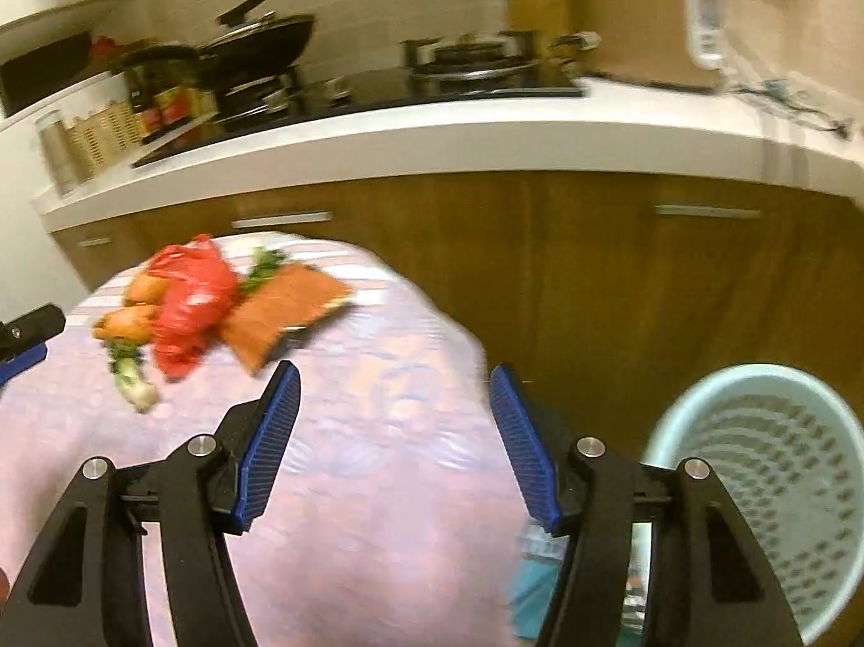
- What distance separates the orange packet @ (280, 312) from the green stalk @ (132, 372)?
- ~15.0 cm
